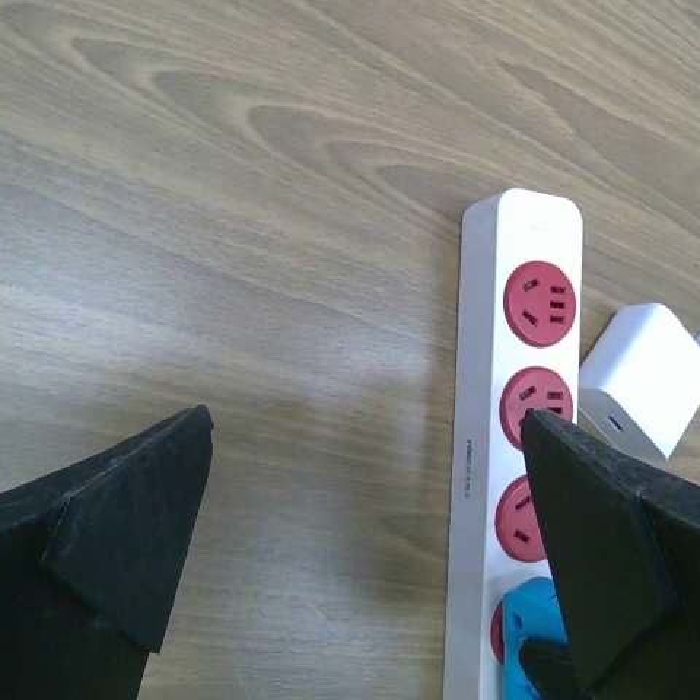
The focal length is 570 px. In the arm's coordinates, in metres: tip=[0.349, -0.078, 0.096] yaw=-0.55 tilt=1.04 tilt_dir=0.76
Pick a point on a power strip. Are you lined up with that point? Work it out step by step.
Power strip: pixel (522, 236)
Spot straight below the gripper: (289, 417)
Offset right in the image ≈ 0.088 m
Offset up in the image ≈ 0.074 m
Image right, in the arm's axes = (cos(yaw), sin(yaw)) = (cos(-0.55), sin(-0.55)) = (0.853, -0.523)
Image up, in the arm's axes = (-sin(yaw), cos(yaw)) = (0.523, 0.853)
Move = offset right × image right + offset up × image up = 0.088 × (0.853, -0.523) + 0.074 × (0.523, 0.853) = (0.114, 0.017) m
New position = tip + move = (0.349, -0.078) + (0.114, 0.017) = (0.463, -0.061) m
Length of the move = √(0.114² + 0.017²) = 0.115 m
Lined up (within 0.02 m)? 0.115 ≥ 0.02, so no
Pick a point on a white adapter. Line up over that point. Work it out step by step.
White adapter: pixel (645, 375)
Spot straight below the gripper: (289, 417)
Offset right in the image ≈ 0.158 m
Offset up in the image ≈ 0.018 m
Image right, in the arm's axes = (cos(yaw), sin(yaw)) = (cos(-0.55), sin(-0.55)) = (0.853, -0.523)
Image up, in the arm's axes = (-sin(yaw), cos(yaw)) = (0.523, 0.853)
Move = offset right × image right + offset up × image up = 0.158 × (0.853, -0.523) + 0.018 × (0.523, 0.853) = (0.144, -0.067) m
New position = tip + move = (0.349, -0.078) + (0.144, -0.067) = (0.493, -0.145) m
Length of the move = √(0.144² + (-0.067)²) = 0.159 m
Lined up already (within 0.02 m)? 0.159 ≥ 0.02, so no
